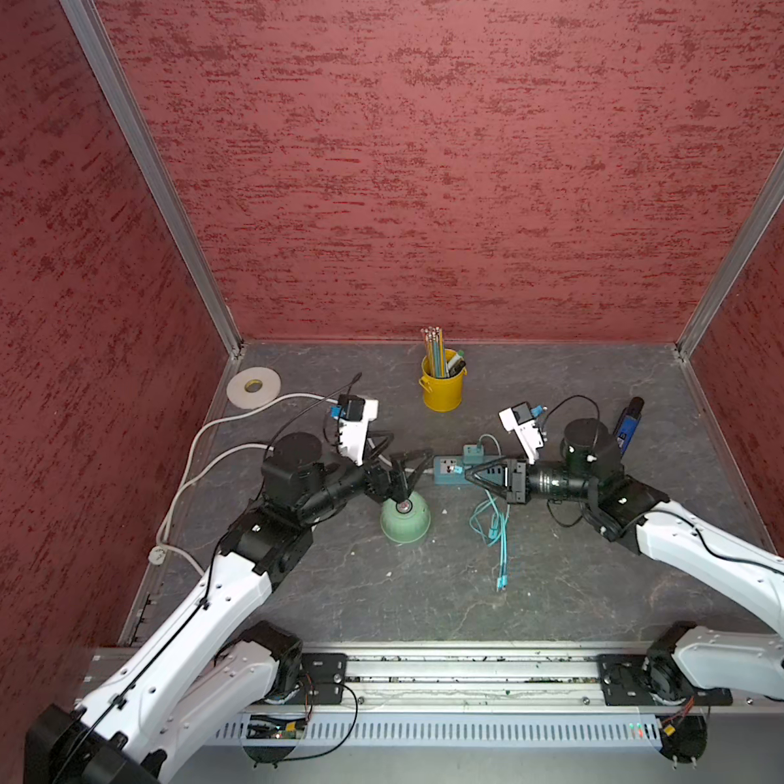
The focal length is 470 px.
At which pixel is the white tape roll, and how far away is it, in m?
(243, 392), 1.120 m
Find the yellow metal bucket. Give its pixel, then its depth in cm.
(443, 394), 106.1 cm
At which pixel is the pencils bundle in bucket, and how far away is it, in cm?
(436, 369), 104.2 cm
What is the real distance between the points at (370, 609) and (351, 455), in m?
0.344
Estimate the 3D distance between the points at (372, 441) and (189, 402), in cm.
42.4
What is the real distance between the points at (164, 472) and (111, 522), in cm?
17.0
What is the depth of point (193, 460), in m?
1.052
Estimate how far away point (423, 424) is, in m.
1.082
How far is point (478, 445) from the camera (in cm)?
93.4
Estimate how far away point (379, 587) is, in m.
0.849
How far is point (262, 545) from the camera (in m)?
0.541
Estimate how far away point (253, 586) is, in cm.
50.5
